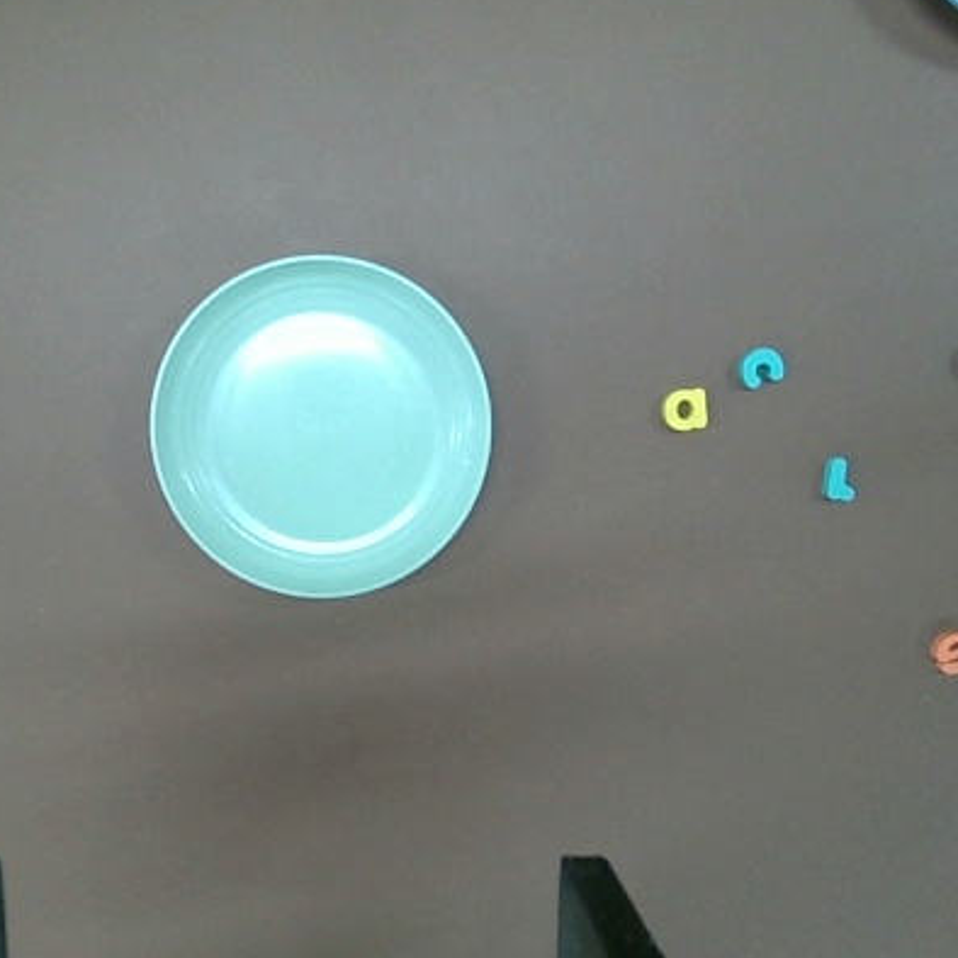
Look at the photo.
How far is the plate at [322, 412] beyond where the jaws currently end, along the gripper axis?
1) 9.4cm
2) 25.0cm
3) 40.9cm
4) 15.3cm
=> 3
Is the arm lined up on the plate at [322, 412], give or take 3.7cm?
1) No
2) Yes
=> 1
